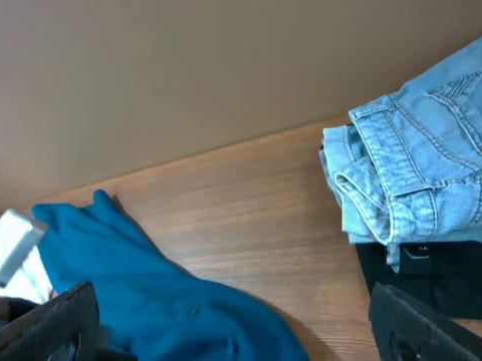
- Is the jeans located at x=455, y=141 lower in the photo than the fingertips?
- no
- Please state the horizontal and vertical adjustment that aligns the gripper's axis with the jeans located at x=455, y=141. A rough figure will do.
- 23 cm to the right, 4 cm down
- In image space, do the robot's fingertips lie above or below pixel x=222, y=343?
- above
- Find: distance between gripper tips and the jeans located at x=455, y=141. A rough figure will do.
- 36 cm
